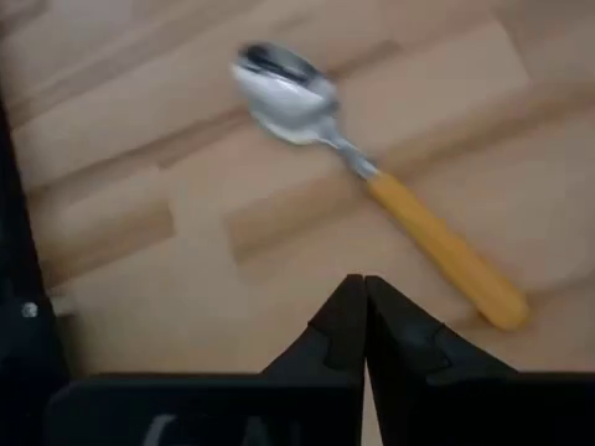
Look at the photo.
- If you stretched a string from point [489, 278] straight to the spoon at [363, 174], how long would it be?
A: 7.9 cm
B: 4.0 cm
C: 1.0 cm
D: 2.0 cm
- A
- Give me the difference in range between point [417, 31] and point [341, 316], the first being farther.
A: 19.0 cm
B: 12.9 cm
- B
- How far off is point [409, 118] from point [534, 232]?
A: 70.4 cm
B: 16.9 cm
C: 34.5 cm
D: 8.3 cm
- D
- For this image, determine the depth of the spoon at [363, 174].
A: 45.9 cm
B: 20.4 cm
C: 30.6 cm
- B
